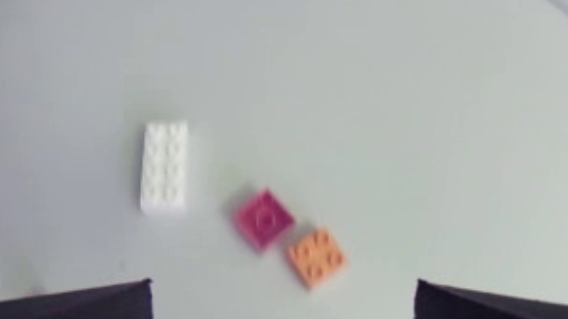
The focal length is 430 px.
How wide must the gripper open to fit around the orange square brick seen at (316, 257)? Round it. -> 3 centimetres
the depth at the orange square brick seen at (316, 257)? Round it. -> 28 centimetres
